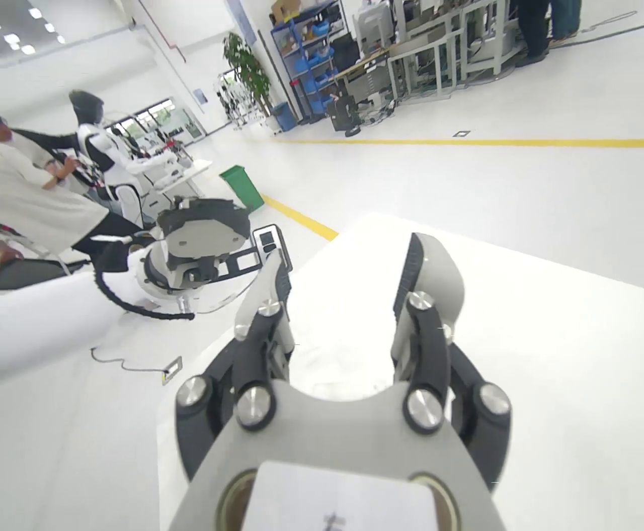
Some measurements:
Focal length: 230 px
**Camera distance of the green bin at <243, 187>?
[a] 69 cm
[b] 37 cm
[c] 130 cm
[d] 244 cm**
d

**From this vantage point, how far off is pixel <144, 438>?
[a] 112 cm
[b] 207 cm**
a

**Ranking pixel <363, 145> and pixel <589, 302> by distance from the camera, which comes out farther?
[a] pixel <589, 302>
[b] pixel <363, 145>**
b

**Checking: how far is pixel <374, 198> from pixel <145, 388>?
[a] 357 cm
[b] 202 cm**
b

